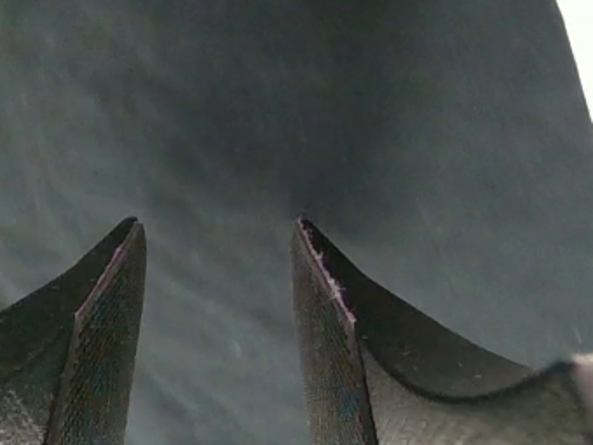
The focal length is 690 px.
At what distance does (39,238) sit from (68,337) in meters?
0.099

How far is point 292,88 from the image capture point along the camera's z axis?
137 mm

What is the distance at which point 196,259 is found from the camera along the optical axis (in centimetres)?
17.0

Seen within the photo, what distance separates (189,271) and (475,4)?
93 millimetres

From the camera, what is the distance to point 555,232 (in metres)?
0.152

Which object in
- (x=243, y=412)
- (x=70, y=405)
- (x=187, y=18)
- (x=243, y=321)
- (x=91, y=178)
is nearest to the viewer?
(x=70, y=405)

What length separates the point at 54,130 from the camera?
152 millimetres

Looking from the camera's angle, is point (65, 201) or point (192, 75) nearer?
point (192, 75)

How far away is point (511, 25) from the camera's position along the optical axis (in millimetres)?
123

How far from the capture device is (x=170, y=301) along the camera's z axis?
0.592 feet

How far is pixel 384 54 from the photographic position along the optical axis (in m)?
0.129

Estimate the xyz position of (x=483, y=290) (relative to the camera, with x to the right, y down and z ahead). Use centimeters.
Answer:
(4.3, 1.5, 16.5)

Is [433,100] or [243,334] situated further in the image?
[243,334]

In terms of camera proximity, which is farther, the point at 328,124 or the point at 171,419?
the point at 171,419

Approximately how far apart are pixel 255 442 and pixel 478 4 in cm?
14.5

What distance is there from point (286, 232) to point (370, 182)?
24mm

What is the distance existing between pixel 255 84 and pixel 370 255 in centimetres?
5.0

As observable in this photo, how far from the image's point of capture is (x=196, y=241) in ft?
0.546

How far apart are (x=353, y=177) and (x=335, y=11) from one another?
0.124 ft

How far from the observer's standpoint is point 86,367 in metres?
0.087

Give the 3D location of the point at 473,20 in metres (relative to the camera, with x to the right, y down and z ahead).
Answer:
(0.032, -0.036, 0.123)

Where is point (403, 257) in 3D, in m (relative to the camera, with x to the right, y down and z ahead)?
(0.024, 0.008, 0.161)

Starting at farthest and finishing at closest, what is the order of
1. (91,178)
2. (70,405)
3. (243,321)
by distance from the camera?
(243,321) → (91,178) → (70,405)
